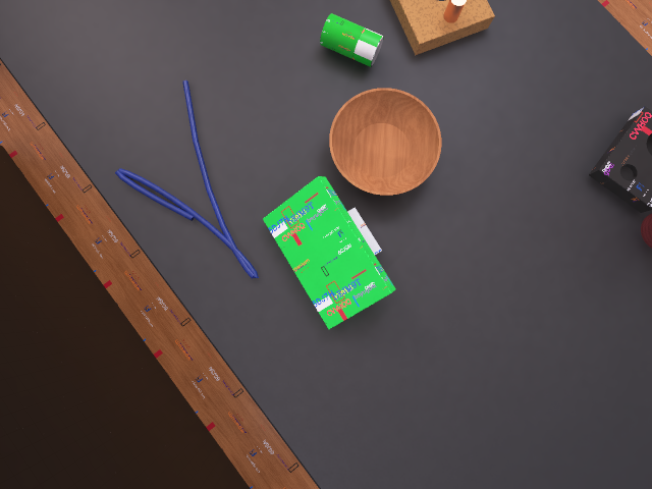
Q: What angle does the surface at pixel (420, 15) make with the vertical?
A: 90 degrees
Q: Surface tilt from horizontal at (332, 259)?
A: 26 degrees
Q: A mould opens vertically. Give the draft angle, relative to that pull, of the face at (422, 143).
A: 47 degrees
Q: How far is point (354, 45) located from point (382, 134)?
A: 4 inches
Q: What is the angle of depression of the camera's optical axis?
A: 82 degrees
